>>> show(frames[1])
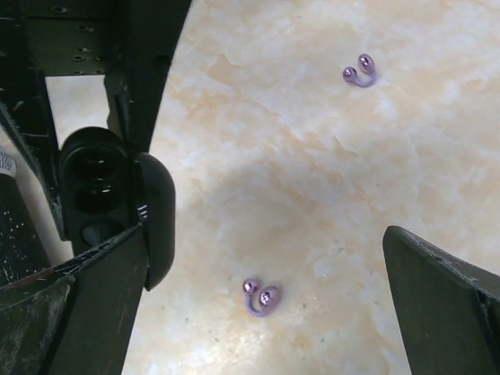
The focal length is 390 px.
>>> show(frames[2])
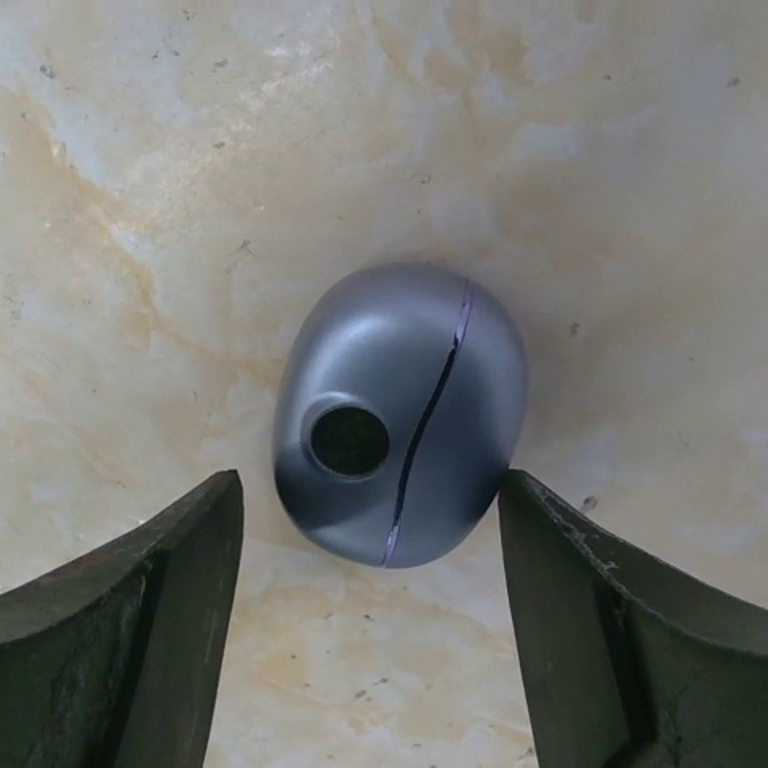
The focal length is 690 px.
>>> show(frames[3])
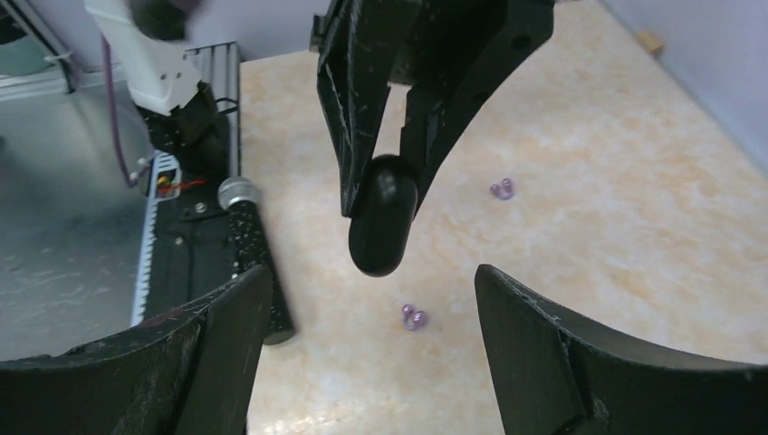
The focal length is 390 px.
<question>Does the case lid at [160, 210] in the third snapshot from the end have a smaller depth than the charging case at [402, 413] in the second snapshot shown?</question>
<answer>nope</answer>
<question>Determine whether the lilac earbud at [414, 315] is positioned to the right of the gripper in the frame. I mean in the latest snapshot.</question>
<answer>yep</answer>
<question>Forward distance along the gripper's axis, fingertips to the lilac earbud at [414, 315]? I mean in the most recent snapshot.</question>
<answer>12.6cm</answer>
